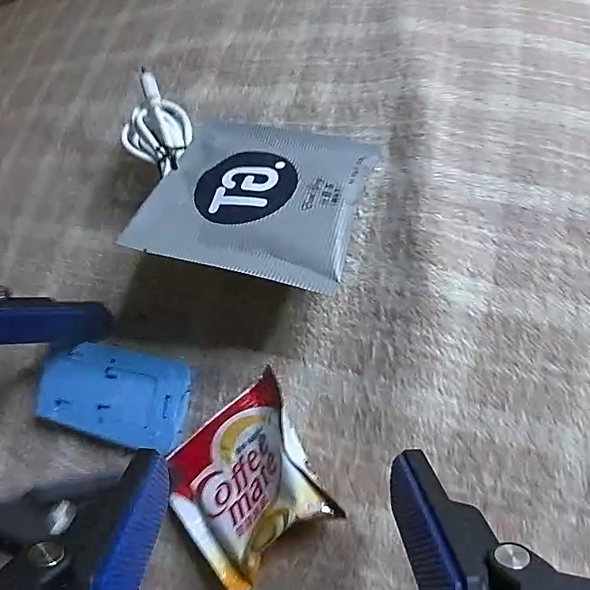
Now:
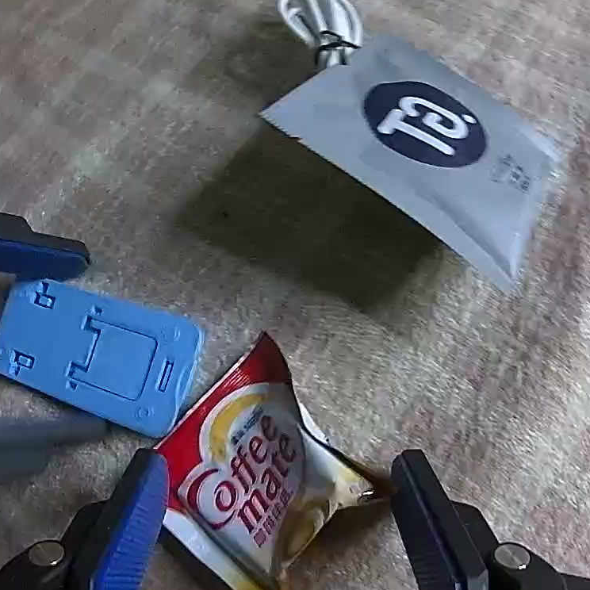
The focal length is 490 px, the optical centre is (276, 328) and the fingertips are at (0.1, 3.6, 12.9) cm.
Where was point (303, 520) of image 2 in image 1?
[269, 523]
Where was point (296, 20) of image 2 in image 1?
[137, 145]
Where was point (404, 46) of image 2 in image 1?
[224, 125]
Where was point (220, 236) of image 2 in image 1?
[144, 332]
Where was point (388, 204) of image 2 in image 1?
[225, 270]
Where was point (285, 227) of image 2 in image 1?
[187, 305]
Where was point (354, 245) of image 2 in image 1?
[234, 298]
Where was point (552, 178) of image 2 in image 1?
[375, 174]
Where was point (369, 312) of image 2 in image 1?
[261, 348]
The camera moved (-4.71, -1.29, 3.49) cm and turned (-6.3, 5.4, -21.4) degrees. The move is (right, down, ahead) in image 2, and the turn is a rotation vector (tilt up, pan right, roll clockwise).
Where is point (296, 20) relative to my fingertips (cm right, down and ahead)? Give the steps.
In image 1: (137, 145)
Lens distortion: too large to triangulate
Depth by eye ≈ 15.7 cm
Right of the camera ≈ 0.7 cm
Down from the camera ≈ -11.6 cm
Offset = (right, down, depth) - fingertips = (0.7, -11.6, 15.7) - (0.1, 3.6, 12.9) = (0.6, -15.2, 2.8) cm
Is that point where the fingertips would close? no
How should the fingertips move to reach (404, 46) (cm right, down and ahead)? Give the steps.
In image 1: (224, 125)
Lens distortion: too large to triangulate
Depth by eye ≈ 14.0 cm
Right of the camera ≈ 4.3 cm
Down from the camera ≈ -9.4 cm
Offset = (right, down, depth) - fingertips = (4.3, -9.4, 14.0) - (0.1, 3.6, 12.9) = (4.2, -13.0, 1.1) cm
Is that point where the fingertips would close? no
